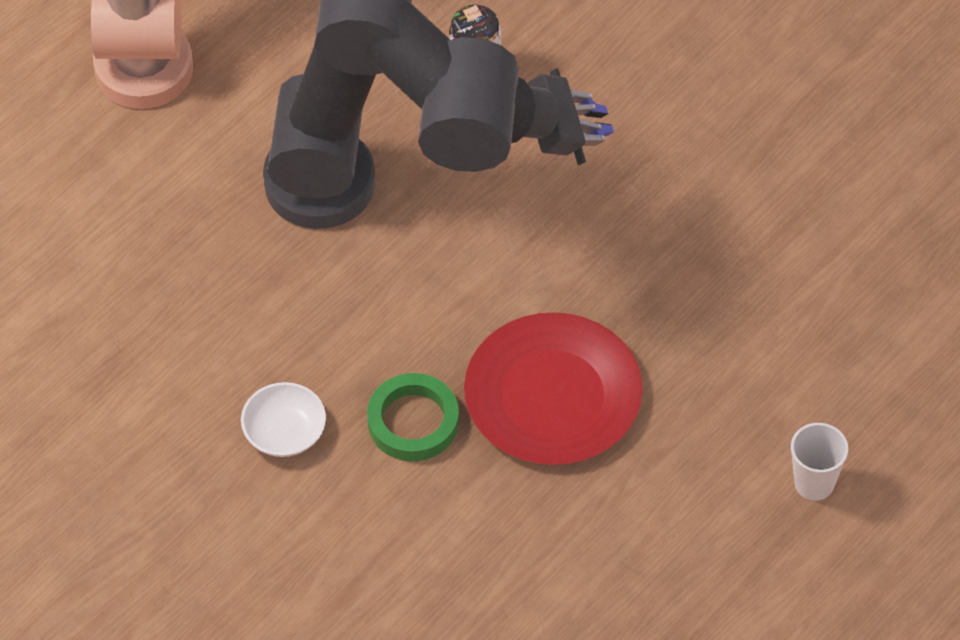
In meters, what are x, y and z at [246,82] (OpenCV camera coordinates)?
(-0.299, -0.304, 4.430)

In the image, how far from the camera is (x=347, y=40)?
3.99 m

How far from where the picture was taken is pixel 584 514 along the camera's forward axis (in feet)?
13.40

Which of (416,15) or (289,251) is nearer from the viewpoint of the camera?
(416,15)

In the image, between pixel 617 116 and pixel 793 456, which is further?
pixel 617 116

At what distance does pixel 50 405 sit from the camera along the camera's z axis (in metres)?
4.17

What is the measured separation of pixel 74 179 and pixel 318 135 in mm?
360

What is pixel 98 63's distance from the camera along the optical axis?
440.5 centimetres

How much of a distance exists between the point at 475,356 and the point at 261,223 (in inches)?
13.37

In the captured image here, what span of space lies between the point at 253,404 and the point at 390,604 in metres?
0.31

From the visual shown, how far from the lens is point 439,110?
3935mm

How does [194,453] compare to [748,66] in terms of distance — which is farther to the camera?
[748,66]

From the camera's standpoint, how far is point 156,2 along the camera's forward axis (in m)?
4.30

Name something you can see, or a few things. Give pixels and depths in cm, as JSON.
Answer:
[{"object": "plate", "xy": [553, 388], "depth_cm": 417.3}]

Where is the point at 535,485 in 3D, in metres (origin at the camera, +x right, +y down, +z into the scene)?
(0.066, 0.197, 4.105)

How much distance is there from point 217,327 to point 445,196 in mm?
338

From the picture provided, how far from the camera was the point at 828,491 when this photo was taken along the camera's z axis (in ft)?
13.38

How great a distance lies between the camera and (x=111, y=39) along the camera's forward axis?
4.31 metres
